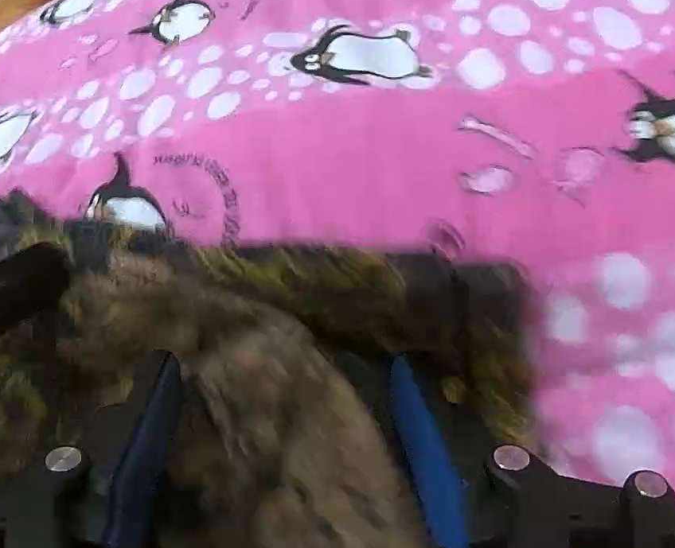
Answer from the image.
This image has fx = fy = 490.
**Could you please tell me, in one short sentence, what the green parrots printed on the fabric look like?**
The printed animals are not green parrots but black and white penguins.

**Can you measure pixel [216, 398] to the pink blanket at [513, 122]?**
Approximately 11.5 centimetres

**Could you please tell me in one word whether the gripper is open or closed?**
Open

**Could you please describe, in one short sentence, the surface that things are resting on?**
Things are resting on a pink fabric with a printed pattern.

